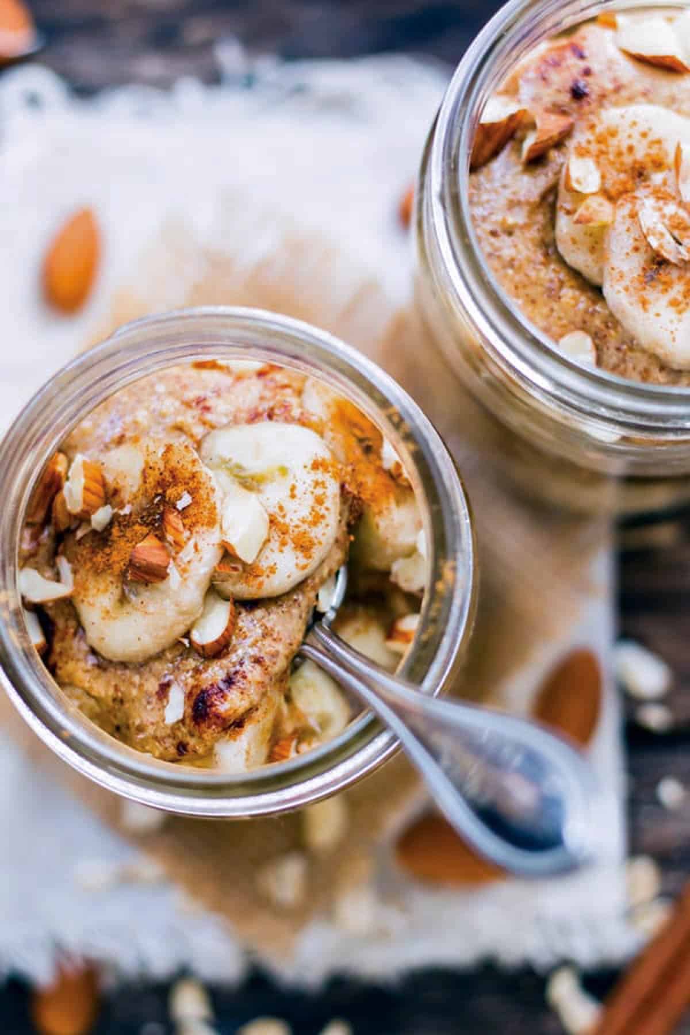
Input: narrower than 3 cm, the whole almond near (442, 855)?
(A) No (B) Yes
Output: (B) Yes
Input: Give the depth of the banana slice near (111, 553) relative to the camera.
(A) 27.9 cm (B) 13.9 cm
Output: (A) 27.9 cm
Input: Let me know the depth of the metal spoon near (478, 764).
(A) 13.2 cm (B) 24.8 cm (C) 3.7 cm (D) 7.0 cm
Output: (B) 24.8 cm
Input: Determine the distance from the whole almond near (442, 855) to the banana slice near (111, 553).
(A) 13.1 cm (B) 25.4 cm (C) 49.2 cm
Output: (A) 13.1 cm
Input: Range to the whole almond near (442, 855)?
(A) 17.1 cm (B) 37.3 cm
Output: (B) 37.3 cm
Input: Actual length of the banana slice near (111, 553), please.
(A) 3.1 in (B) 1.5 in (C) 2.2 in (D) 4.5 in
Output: (B) 1.5 in
